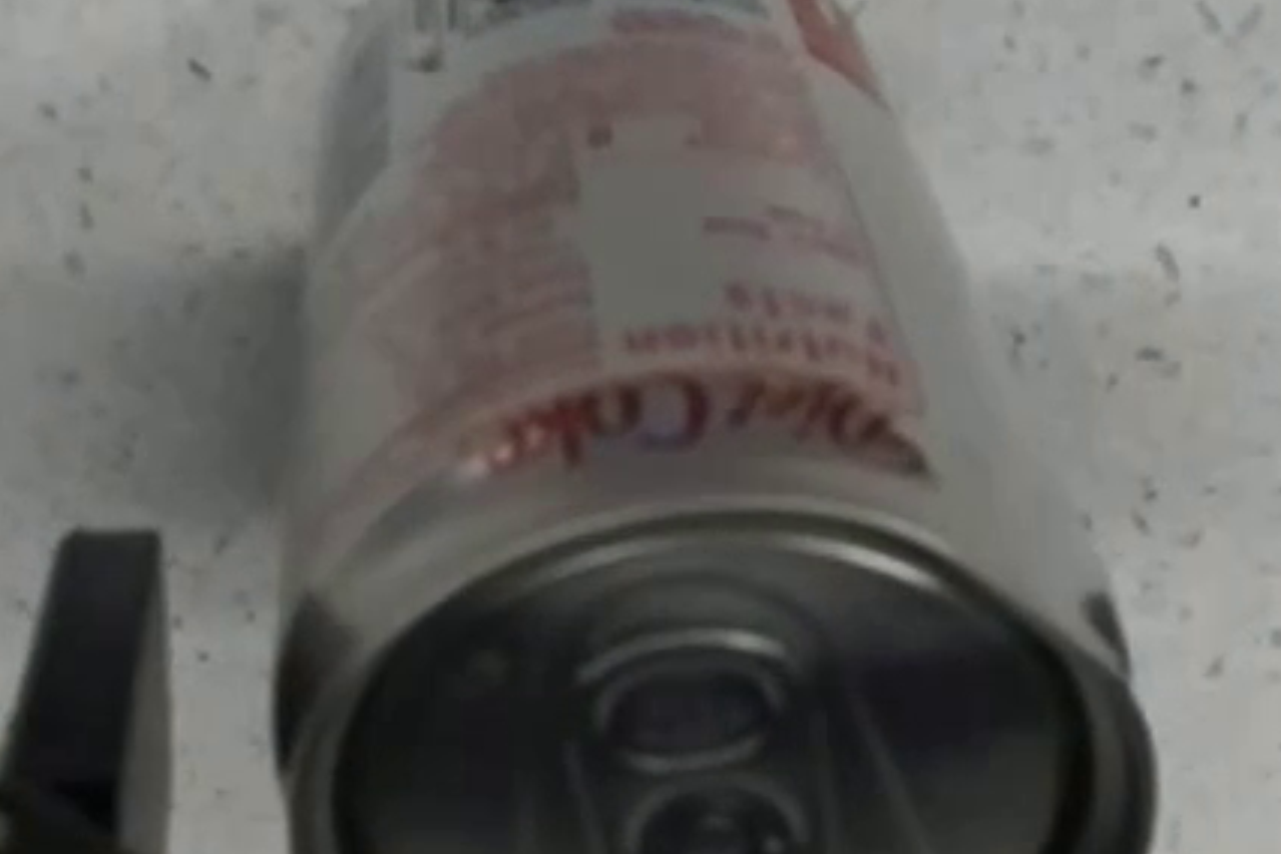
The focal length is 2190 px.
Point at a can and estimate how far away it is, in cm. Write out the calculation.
Location: (711, 726)
Endpoints: (287, 511), (1043, 457)
Apparent span = √((1043 - 287)² + (511 - 457)²) = 758 px
Real span ≈ 5.0 cm
Distance = focal length · real span / apparent span = 2190 · 5.0 / 758 = 14.4 cm
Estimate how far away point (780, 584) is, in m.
0.131
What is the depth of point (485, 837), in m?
0.142
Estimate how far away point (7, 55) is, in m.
0.226
